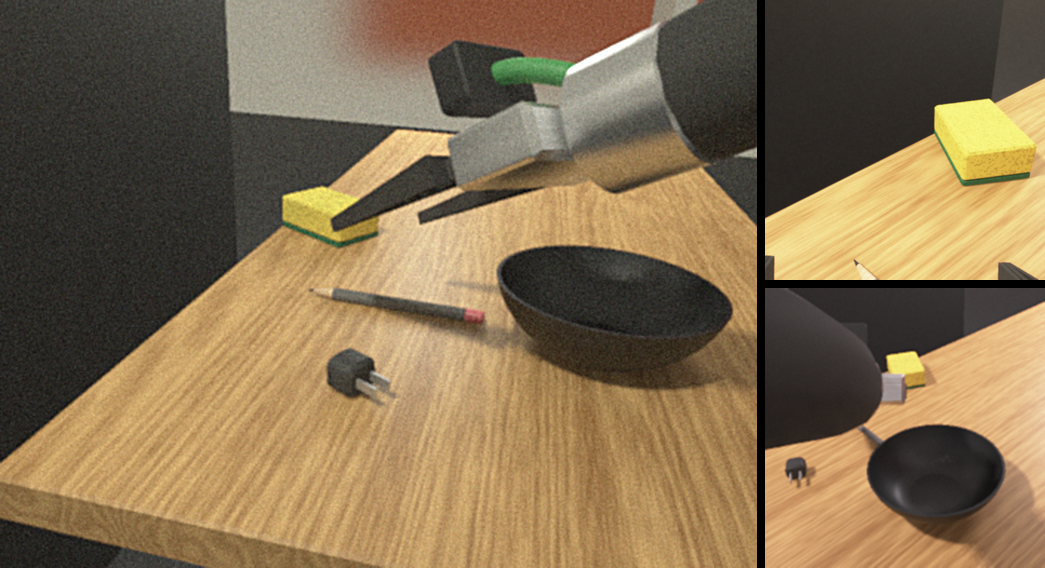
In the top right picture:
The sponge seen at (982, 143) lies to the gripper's right.
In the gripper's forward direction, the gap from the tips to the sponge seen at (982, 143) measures 139 mm.
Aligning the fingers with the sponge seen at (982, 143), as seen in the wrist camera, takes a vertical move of 43 mm up.
